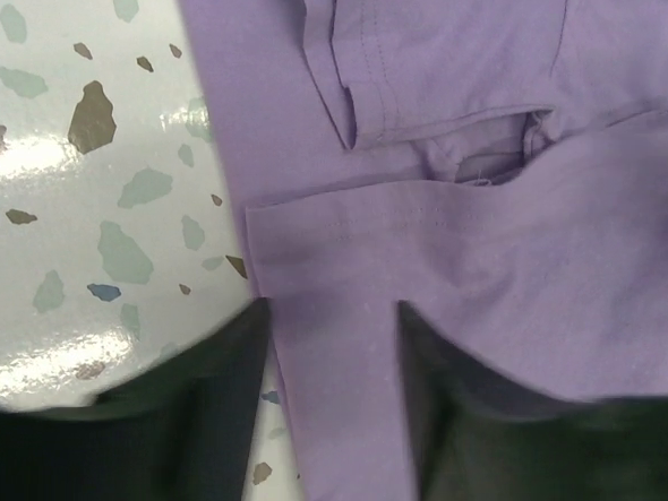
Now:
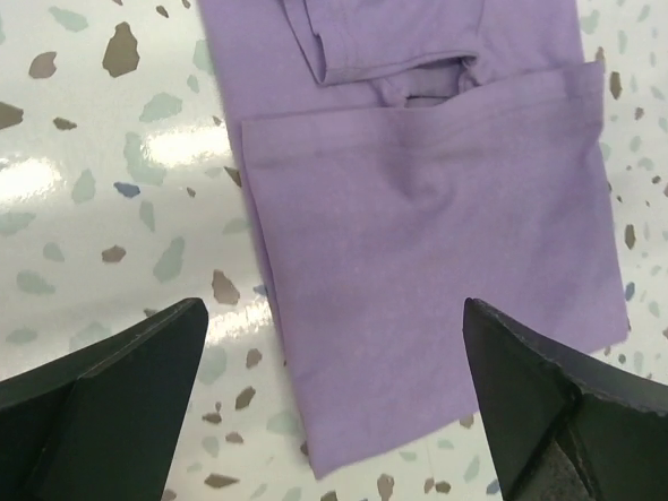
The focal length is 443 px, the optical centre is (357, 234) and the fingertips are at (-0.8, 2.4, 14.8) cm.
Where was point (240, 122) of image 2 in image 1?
[244, 210]
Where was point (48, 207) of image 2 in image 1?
[4, 319]
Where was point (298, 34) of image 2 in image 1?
[321, 87]
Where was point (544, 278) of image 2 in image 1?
[612, 368]
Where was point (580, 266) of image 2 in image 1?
[658, 356]
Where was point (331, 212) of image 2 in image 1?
[358, 308]
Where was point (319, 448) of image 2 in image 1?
out of view
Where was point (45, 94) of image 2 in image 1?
out of view
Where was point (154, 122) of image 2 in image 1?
[137, 207]
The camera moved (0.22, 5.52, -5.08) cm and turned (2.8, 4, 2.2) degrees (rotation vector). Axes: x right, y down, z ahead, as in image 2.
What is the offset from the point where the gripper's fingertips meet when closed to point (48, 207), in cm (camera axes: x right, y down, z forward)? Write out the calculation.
In image 1: (4, 319)
Lens distortion: small
With the camera's turn undone = (4, 319) rotated by (-2.8, -4, -2.2) degrees = (-50, 363)
Shift in y = 363 - 207 = 156 px
Pixels from centre = 363 - 234 = 129 px
Depth = (focal length * move down - pixels from centre * move ahead) / shift = (443 * 5.52 - 129 * (-5.08)) / 156 = (2445.36 - (-655.32)) / 156 = 3100.68 / 156 = 19.9 cm
Right of the camera: about -14.1 cm
Down from the camera: about -1.2 cm
From the fingertips = (right, down, depth) - fingertips = (-14.1, -1.2, 19.9) - (-0.8, 2.4, 14.8) = (-13.3, -3.6, 5.1) cm
Would the fingertips close on that exact spot? no
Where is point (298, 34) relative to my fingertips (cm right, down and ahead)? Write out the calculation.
In image 1: (321, 87)
Lens distortion: small
With the camera's turn undone = (321, 87) rotated by (-2.8, -4, -2.2) degrees = (285, 112)
Shift in y = 112 - 34 = 78 px
Pixels from centre = 112 - 234 = -122 px
Depth = (focal length * move down - pixels from centre * move ahead) / shift = (443 * 5.52 - (-122) * (-5.08)) / 78 = (2445.36 - 619.76) / 78 = 1825.6 / 78 = 23.4 cm
Right of the camera = (x - centre x) * depth / focal length = (298 - 357) * 23.4 / 443 = -3.1 cm
Down from the camera = (y - centre y) * depth / focal length = (34 - 234) * 23.4 / 443 = -10.6 cm
From the fingertips = (right, down, depth) - fingertips = (-3.1, -10.6, 23.4) - (-0.8, 2.4, 14.8) = (-2.3, -13.0, 8.6) cm
Would the fingertips close on that exact spot? no
